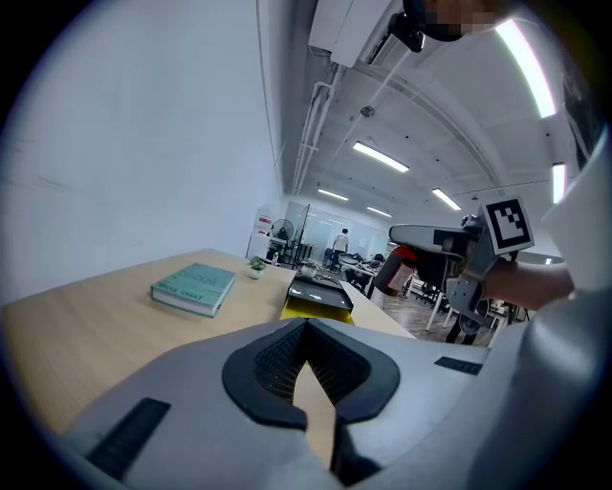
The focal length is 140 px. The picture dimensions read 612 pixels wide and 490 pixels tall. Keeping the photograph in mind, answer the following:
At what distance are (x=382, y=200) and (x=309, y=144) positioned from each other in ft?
12.42

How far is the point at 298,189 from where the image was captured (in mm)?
5227

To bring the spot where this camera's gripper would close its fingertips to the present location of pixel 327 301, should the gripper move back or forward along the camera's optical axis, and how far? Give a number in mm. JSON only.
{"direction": "forward", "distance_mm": 321}

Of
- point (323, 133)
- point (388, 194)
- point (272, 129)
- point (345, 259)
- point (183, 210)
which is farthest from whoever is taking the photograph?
point (388, 194)

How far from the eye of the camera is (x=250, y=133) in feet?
3.50

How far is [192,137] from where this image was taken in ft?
1.57

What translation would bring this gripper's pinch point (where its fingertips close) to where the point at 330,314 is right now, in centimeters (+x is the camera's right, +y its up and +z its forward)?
(6.6, -16.4, 31.7)

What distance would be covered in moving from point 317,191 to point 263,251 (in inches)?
147.64

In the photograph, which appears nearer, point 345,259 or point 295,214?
point 345,259

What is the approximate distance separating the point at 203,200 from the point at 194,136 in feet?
1.24

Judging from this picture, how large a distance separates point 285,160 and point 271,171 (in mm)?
1413

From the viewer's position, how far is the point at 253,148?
1.28 m

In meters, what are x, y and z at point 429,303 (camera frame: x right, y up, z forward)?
(4.239, -2.020, 3.892)

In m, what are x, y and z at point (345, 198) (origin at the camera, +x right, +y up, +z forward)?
(1.432, 1.727, 5.087)

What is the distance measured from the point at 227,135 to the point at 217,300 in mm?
1019

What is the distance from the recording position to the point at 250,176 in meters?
1.46

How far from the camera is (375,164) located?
393.5 centimetres

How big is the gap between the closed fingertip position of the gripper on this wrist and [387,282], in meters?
0.15

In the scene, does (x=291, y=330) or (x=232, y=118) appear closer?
(x=291, y=330)

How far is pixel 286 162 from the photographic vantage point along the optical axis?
3.73 metres

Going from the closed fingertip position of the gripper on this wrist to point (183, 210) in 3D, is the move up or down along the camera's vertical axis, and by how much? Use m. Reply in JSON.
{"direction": "up", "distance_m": 0.234}

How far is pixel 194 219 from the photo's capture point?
71.7 cm

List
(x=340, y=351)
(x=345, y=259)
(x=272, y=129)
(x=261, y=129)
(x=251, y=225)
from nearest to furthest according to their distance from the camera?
(x=340, y=351)
(x=261, y=129)
(x=272, y=129)
(x=251, y=225)
(x=345, y=259)

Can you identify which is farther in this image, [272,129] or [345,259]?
[345,259]

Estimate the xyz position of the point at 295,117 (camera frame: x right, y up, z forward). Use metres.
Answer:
(-0.262, 2.854, 2.588)

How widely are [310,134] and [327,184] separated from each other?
9.449 feet

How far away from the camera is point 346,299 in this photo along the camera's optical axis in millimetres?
478
